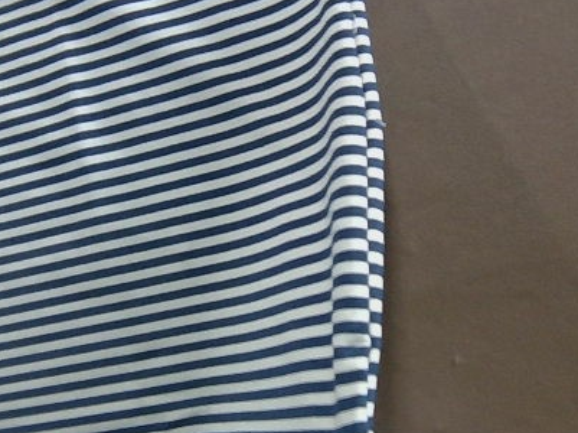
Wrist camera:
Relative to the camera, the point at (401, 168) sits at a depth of 8.5 inches.
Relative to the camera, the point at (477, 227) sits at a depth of 8.2 inches.
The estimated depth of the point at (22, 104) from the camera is 10.0 inches.
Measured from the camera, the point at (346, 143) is 8.2 inches away.
